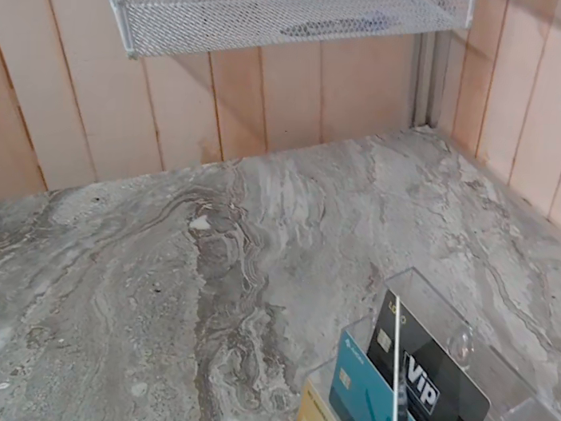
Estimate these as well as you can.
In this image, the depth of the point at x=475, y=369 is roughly 24 centimeters.
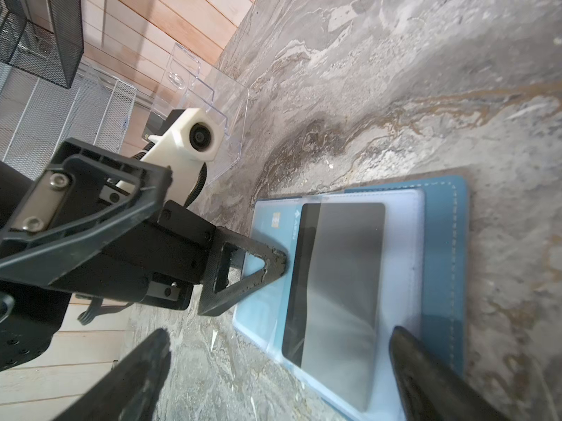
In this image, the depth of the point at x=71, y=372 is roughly 62 centimeters.
